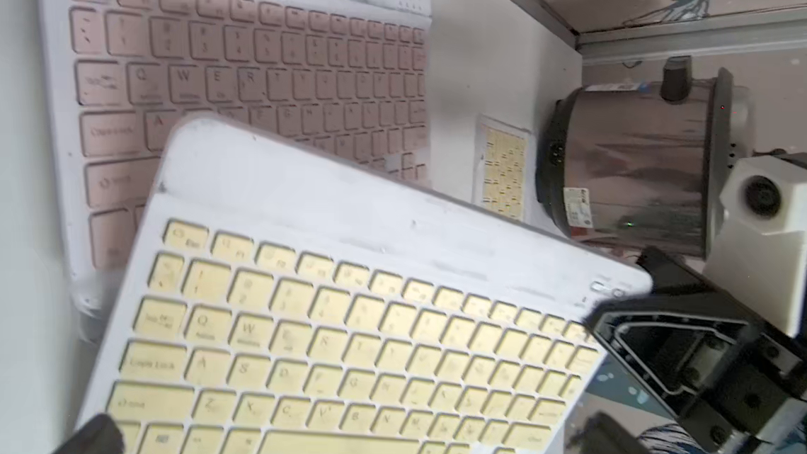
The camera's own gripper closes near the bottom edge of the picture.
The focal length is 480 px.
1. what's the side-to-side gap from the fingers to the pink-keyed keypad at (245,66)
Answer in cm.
4.8 left
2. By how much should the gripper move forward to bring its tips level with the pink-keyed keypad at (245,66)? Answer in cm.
15.5
